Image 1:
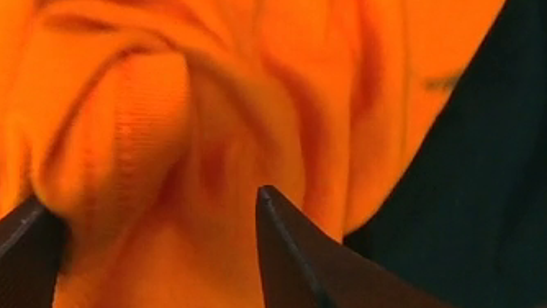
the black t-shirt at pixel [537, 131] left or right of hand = Right.
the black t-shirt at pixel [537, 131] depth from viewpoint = 20.8cm.
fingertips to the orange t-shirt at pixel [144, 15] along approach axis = 3.8cm.
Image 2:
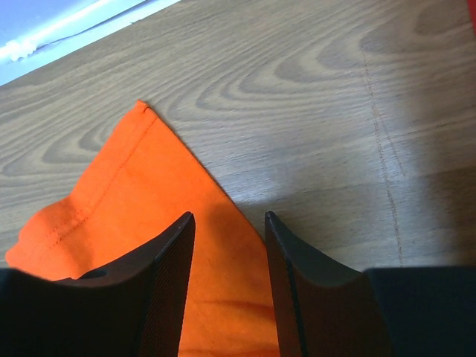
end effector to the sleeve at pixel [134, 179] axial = 3.5cm.
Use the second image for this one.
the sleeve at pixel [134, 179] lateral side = Left.
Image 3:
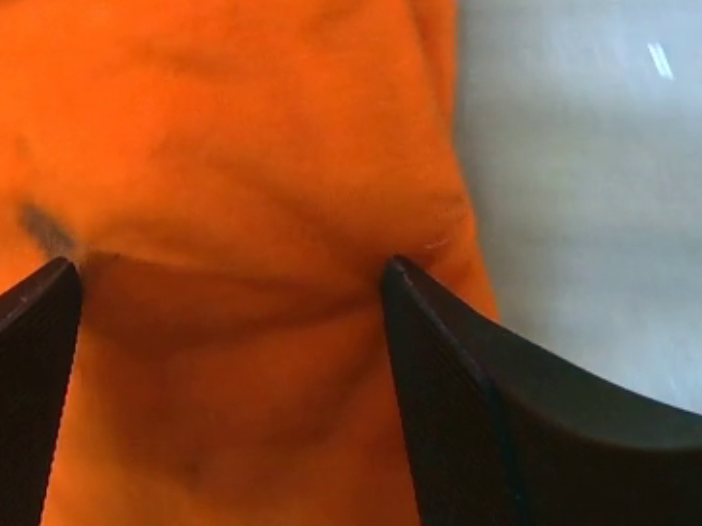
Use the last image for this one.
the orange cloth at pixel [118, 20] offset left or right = 2.0cm to the left.
